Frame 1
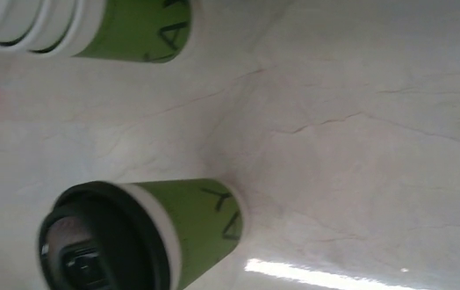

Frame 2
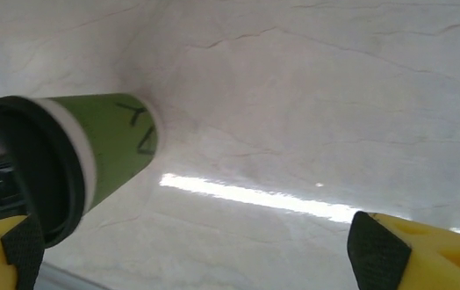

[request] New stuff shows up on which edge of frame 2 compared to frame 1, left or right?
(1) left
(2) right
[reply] (2) right
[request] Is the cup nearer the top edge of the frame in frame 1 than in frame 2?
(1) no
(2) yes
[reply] (1) no
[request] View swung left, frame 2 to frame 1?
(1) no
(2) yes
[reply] (2) yes
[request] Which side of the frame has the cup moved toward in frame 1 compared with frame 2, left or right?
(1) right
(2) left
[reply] (1) right
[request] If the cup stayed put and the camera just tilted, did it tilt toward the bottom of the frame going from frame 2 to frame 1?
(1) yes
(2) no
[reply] (2) no
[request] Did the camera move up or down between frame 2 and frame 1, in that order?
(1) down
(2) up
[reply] (2) up
